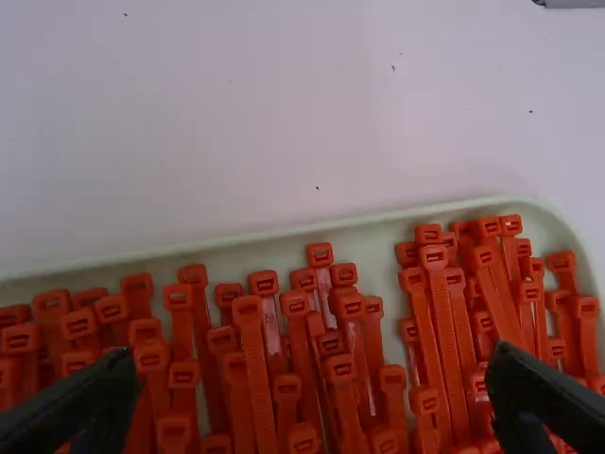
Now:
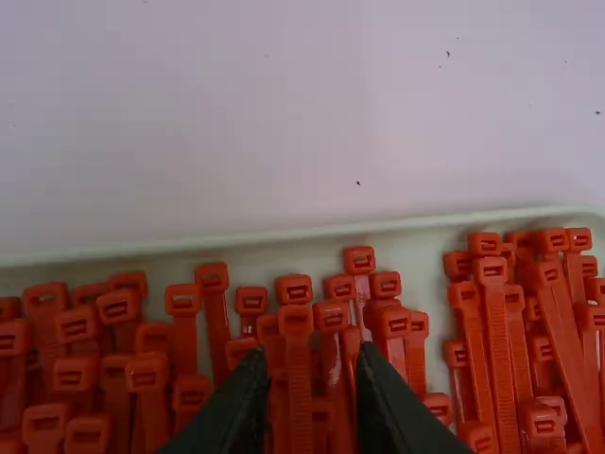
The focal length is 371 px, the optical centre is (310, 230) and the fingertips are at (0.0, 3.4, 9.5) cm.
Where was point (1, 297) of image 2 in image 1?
[13, 305]
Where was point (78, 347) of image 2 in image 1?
[81, 342]
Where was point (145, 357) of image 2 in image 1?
[149, 344]
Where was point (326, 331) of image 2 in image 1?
[291, 317]
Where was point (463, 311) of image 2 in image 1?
[411, 293]
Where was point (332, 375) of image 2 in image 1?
[300, 354]
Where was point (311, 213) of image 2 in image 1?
[278, 216]
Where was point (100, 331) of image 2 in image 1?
[99, 329]
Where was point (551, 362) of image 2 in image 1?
[491, 332]
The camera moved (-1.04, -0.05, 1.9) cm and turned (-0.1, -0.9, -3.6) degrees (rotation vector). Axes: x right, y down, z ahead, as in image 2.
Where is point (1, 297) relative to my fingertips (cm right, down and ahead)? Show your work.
In image 1: (13, 305)
Lens distortion: small
With the camera's turn undone = (13, 305) rotated by (0.1, 0.9, 3.6) degrees = (19, 285)
Shift in x = 19 − 1 = 18 px
Pixels from centre = 19 − 310 = -291 px
Depth = (focal length × move right − pixels from centre × move ahead) / shift = (371 × (-1.04) − (-291) × 1.9) / 18 = (-385.84 − (-552.9)) / 18 = 167.06 / 18 = 9.3 cm
Right of the camera ≈ -7.9 cm
Down from the camera ≈ 1.7 cm
Offset = (right, down, depth) − fingertips = (-7.9, 1.7, 9.3) − (0.0, 3.4, 9.5) = (-7.9, -1.7, -0.2) cm
If I closed now, would that point be between the fingertips? no
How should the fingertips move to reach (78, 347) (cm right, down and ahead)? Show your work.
In image 1: (81, 342)
Lens distortion: small
With the camera's turn undone = (81, 342) rotated by (0.1, 0.9, 3.6) degrees = (83, 326)
Shift in y = 326 − 347 = -21 px
Pixels from centre = 326 − 230 = 96 px
Depth = (focal length × move down − pixels from centre × move ahead) / shift = (371 × (-0.05) − 96 × 1.9) / (-21) = (-18.55 − 182.4) / (-21) = -200.95 / (-21) = 9.6 cm
Right of the camera = (x − centre x) × depth / focal length = (78 − 310) × 9.6 / 371 = -6.0 cm
Down from the camera = (y − centre y) × depth / focal length = (347 − 230) × 9.6 / 371 = 3.0 cm
Offset = (right, down, depth) − fingertips = (-6.0, 3.0, 9.6) − (0.0, 3.4, 9.5) = (-6.0, -0.4, 0.1) cm
If I closed now, would that point be between the fingertips? no
